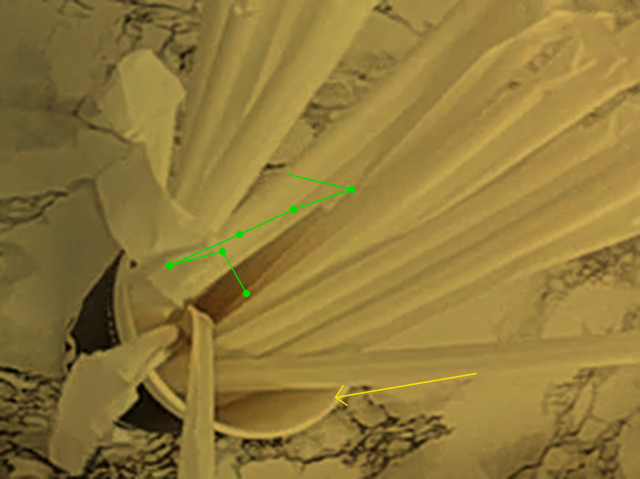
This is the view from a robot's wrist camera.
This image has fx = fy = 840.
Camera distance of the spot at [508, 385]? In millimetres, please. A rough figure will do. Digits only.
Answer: 465
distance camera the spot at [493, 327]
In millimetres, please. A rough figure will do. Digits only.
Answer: 473
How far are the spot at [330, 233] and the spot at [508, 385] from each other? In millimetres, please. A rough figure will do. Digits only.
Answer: 241
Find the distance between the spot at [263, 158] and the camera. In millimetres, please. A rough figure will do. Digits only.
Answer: 203
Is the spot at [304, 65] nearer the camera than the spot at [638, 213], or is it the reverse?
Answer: spot at [304, 65]
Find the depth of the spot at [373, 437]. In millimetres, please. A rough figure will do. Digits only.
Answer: 406
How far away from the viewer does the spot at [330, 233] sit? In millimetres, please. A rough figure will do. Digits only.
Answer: 265
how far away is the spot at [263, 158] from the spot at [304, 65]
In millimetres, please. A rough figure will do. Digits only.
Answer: 35
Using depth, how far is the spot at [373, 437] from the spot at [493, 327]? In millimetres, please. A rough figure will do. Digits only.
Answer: 108
